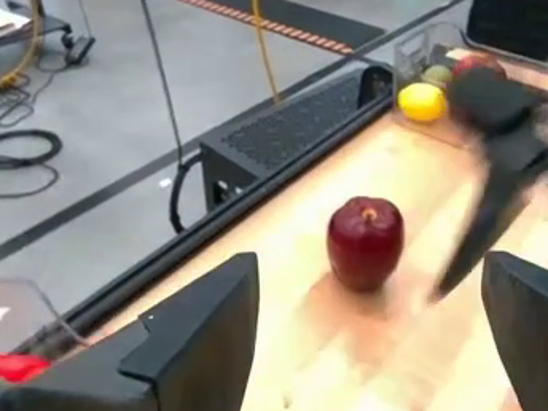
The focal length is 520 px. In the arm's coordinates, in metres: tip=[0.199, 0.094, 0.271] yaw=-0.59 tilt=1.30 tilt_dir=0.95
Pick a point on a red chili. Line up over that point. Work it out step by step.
Red chili: at (16, 370)
Spot straight below the gripper: below the picture
Error right in the picture ≈ -0.180 m
Error up in the picture ≈ 0.114 m
Picture right, in the arm's axes = (cos(yaw), sin(yaw)) = (cos(-0.59), sin(-0.59)) = (0.831, -0.556)
Picture up, in the arm's axes = (-sin(yaw), cos(yaw)) = (0.556, 0.831)
Move = error right × picture right + error up × picture up = -0.180 × (0.831, -0.556) + 0.114 × (0.556, 0.831) = (-0.086, 0.195) m
New position = tip + move = (0.199, 0.094) + (-0.086, 0.195) = (0.113, 0.289) m
Distance to move = √((-0.086)² + 0.195²) = 0.213 m
Lined up already (within 0.02 m)? 0.213 ≥ 0.02, so no
